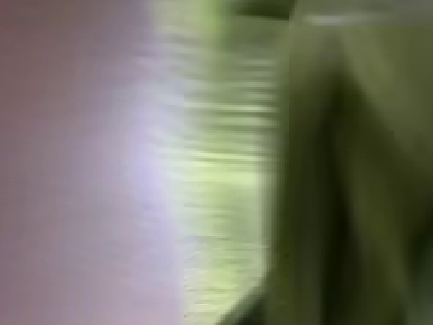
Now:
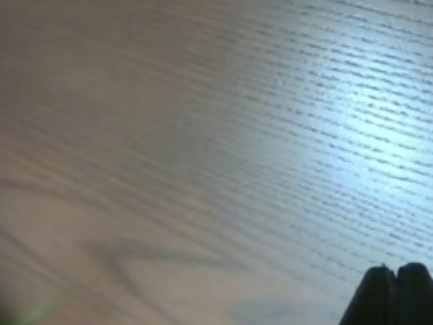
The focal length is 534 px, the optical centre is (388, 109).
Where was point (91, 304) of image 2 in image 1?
out of view
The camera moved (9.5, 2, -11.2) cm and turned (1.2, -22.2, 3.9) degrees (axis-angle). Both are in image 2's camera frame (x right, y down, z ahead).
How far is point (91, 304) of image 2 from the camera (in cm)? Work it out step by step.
Same point in image 1: out of view, so can't triangulate
Depth ≈ 34.4 cm
